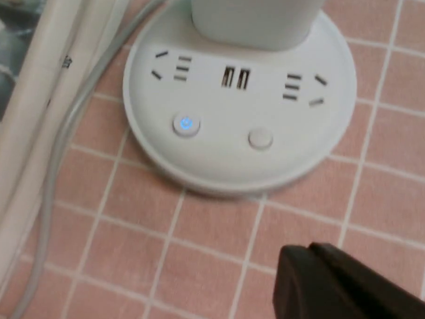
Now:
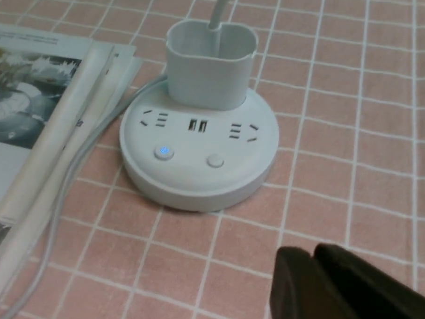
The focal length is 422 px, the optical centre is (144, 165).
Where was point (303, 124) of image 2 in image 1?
[389, 59]
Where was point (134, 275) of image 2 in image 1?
[151, 282]
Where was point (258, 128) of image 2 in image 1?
[327, 82]
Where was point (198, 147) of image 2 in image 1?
[235, 116]
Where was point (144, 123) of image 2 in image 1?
[156, 75]
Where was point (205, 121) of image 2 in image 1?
[246, 71]
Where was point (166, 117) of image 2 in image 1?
[189, 63]
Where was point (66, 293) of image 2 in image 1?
[68, 304]
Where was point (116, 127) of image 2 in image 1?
[119, 68]
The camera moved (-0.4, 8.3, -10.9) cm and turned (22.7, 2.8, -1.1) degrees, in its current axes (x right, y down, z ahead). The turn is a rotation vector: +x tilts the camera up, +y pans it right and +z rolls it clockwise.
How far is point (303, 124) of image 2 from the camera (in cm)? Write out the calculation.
Same point in image 1: (389, 59)
Lens distortion: small
Without the rotation = (389, 59) rotated by (-22.7, -2.8, 1.1) degrees = (359, 234)
Shift in y = 234 - 124 = 110 px
Pixels from centre = 234 - 165 = 69 px
Depth = (focal length · move down - pixels from centre · move ahead) / shift = (422 · 8.3 - 69 · (-10.9)) / 110 = (3502.6 - (-752.1)) / 110 = 4254.7 / 110 = 38.7 cm
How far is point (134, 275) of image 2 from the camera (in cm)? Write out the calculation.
Same point in image 1: (151, 282)
Lens distortion: small
Without the rotation = (151, 282) rotated by (-22.7, -2.8, 1.1) degrees = (125, 497)
Shift in y = 497 - 275 = 222 px
Pixels from centre = 497 - 165 = 332 px
Depth = (focal length · move down - pixels from centre · move ahead) / shift = (422 · 8.3 - 332 · (-10.9)) / 222 = (3502.6 - (-3618.8)) / 222 = 7121.4 / 222 = 32.1 cm
